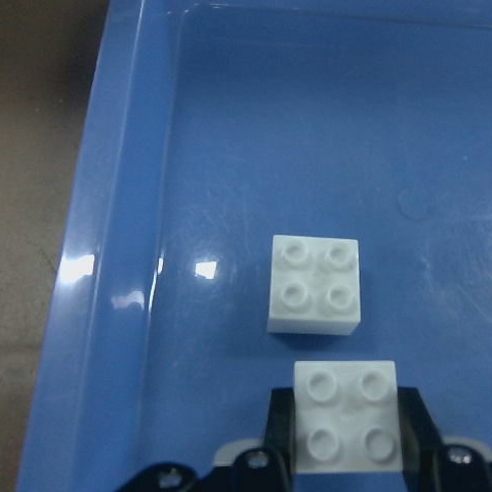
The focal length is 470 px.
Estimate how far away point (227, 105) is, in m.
0.221
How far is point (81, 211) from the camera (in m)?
0.161
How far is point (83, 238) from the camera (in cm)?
15.8
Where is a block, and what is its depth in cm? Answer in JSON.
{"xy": [315, 271], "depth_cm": 16.9}
